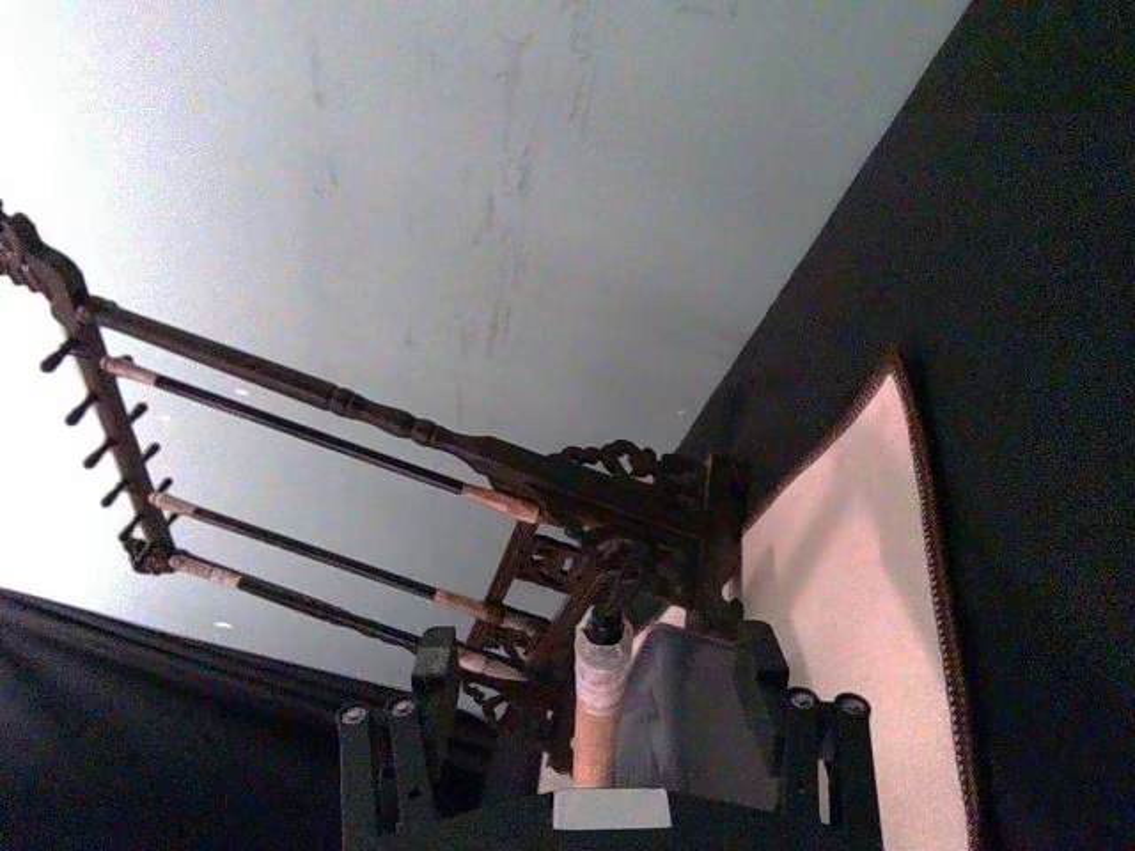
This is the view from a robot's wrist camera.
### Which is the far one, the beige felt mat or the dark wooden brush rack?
The dark wooden brush rack, by depth.

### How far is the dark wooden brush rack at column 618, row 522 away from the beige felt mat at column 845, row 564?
Estimated: 11.5 cm.

